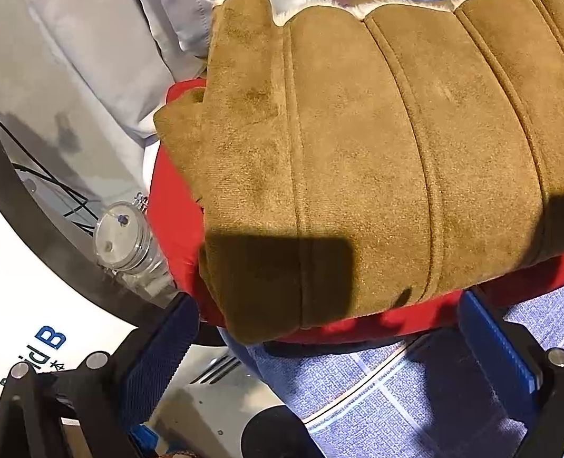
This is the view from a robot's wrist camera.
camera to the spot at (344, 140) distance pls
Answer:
0.164 m
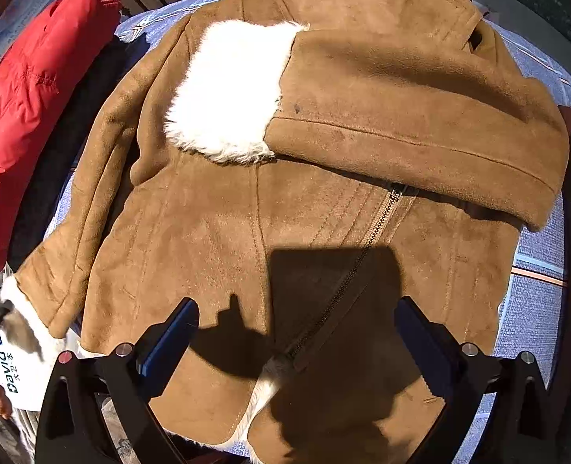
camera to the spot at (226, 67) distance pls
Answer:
0.169 m
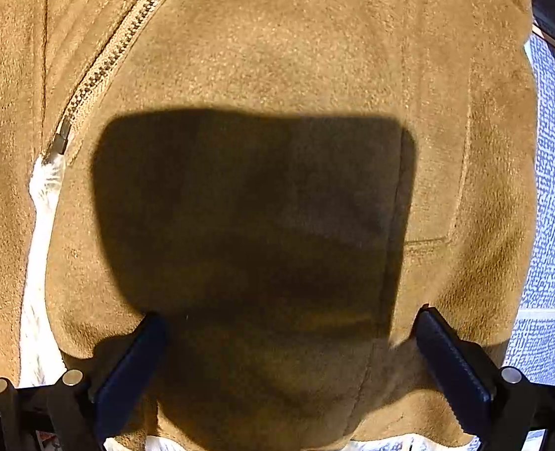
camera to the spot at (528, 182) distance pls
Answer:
0.227 m
